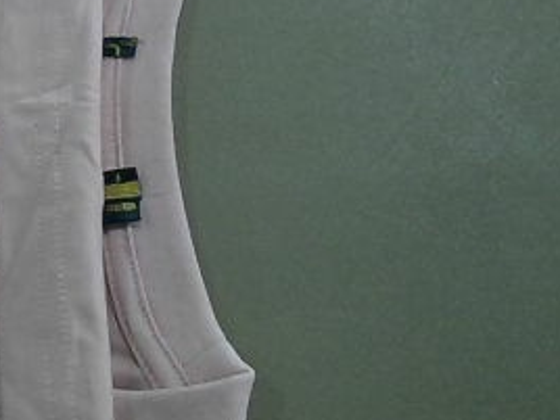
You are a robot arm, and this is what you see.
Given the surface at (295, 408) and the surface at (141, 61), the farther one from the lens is the surface at (141, 61).
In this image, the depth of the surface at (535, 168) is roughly 0.27 m.
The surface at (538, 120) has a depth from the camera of 0.28 m.
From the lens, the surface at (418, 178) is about 0.27 m away.
